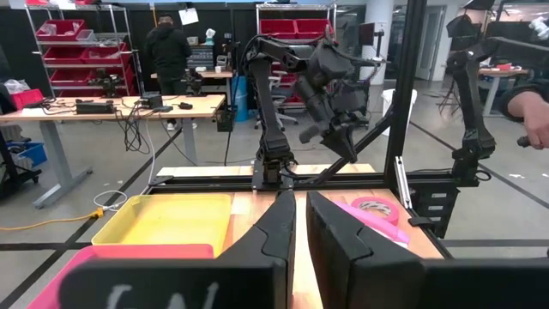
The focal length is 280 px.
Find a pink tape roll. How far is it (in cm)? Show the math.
Location: (369, 202)
Edge pixels: (358, 198), (399, 216)
Apparent size = √((399 − 358)² + (216 − 198)²) = 45 px
Actual size ≈ 11.7 cm
Distance from the camera = focal length × actual size / apparent size = 280 × 11.7 / 45 = 72.8 cm
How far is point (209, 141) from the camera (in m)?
3.54
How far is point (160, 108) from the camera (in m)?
2.08
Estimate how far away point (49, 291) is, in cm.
44.0
